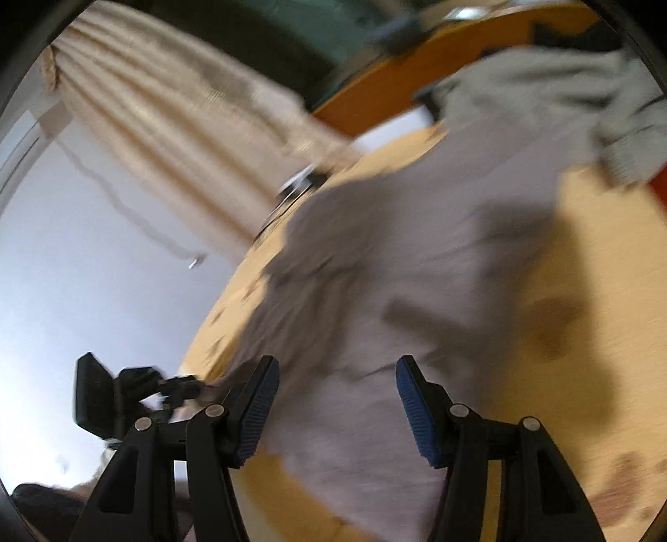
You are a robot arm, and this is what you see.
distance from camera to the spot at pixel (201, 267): 117.7 centimeters.
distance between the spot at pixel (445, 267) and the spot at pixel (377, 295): 6.7 centimeters.
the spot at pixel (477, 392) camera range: 12.6 centimeters.
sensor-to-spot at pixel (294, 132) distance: 55.0 centimeters.
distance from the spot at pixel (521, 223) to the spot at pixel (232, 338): 44.3 centimeters.
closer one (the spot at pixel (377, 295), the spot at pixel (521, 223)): The spot at pixel (521, 223).
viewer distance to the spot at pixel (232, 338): 42.2 centimeters.
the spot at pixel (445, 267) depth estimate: 19.3 centimeters.
